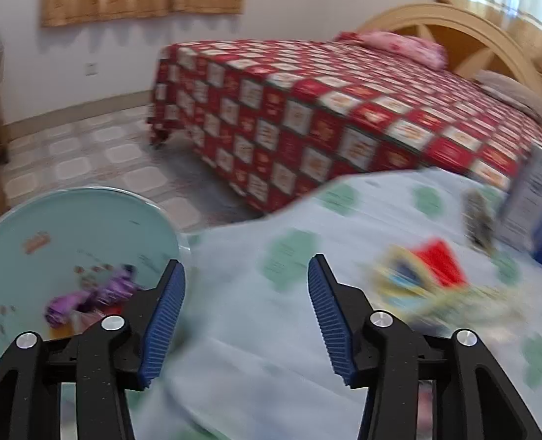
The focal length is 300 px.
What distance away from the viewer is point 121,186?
4.141 ft

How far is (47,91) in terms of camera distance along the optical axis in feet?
4.796

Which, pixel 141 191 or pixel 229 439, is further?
pixel 141 191

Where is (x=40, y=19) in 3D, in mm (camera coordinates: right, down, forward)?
(-1383, -1186, 1135)

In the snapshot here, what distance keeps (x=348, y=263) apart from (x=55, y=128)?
84.14 inches

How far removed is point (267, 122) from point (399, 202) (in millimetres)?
611

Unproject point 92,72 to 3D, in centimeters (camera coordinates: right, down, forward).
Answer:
(-119.7, -98.3, 161.9)

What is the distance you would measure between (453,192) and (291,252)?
273 millimetres

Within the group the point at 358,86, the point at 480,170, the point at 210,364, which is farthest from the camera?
the point at 358,86

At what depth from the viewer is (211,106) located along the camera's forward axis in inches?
40.83

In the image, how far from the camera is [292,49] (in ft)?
4.165

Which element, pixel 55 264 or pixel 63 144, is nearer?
pixel 55 264

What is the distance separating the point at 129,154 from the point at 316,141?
3.769 ft

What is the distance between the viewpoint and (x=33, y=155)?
1336 millimetres

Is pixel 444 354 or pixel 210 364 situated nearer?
pixel 444 354

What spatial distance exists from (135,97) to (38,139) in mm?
798

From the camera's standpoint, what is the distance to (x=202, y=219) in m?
1.180

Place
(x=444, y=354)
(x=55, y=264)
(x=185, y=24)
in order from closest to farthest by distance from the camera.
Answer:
1. (x=444, y=354)
2. (x=55, y=264)
3. (x=185, y=24)

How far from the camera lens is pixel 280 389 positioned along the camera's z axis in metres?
0.157

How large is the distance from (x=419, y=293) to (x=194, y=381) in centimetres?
16.8

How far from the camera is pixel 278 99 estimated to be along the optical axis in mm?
785

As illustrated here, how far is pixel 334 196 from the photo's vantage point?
0.323 meters

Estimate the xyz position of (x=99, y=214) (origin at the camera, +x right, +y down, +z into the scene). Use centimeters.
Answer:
(-19.4, -0.2, 30.7)
